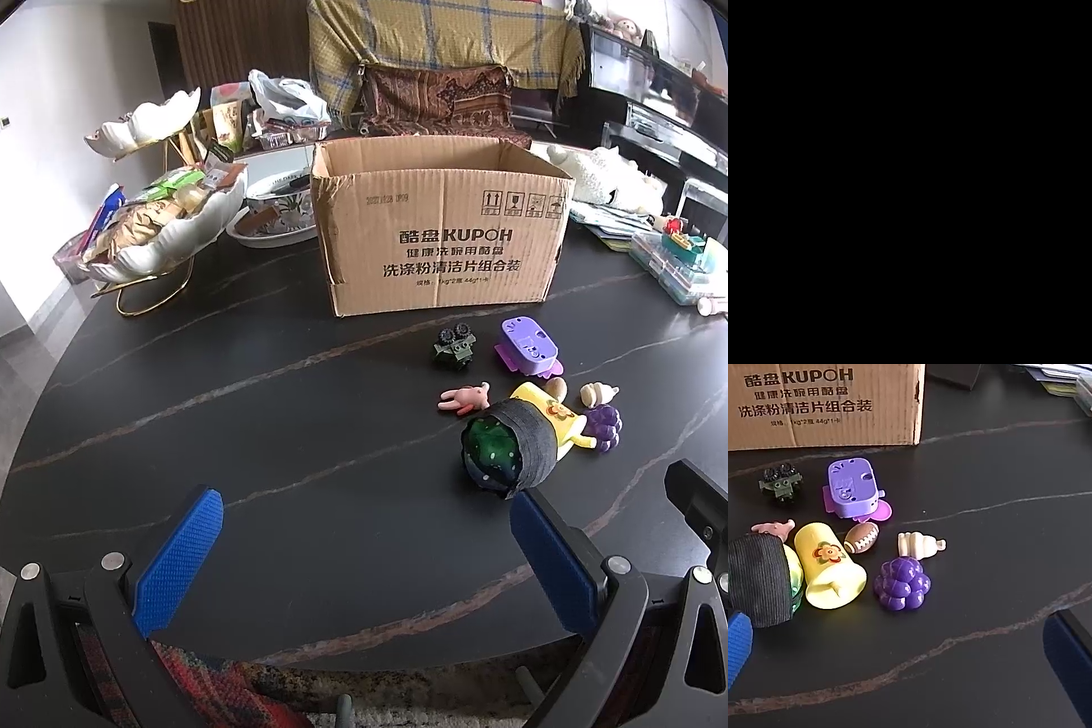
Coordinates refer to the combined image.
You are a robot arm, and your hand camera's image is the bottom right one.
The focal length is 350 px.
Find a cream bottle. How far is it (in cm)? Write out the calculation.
Pixel: (919, 544)
Edges: (897, 546), (945, 546)
Span in the image = 945 - 897 = 48 px
Actual span ≈ 3.7 cm
Distance from the camera = focal length × actual span / span in the image = 350 × 3.7 / 48 = 27.0 cm
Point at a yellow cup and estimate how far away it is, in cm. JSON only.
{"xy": [831, 571], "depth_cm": 21.8}
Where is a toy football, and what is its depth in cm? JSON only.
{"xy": [863, 536], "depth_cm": 26.5}
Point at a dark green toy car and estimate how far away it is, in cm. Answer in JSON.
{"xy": [780, 483], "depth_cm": 30.1}
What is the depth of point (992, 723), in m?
0.18
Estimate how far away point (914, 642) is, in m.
0.23
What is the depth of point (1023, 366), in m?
0.52
